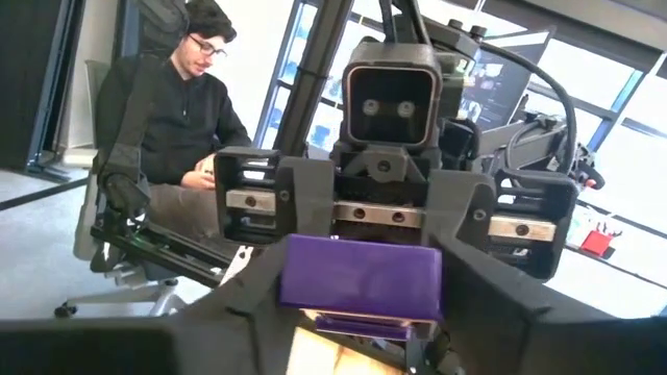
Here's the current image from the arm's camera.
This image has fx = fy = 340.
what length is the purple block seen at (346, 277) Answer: Roughly 1.4 inches at its longest.
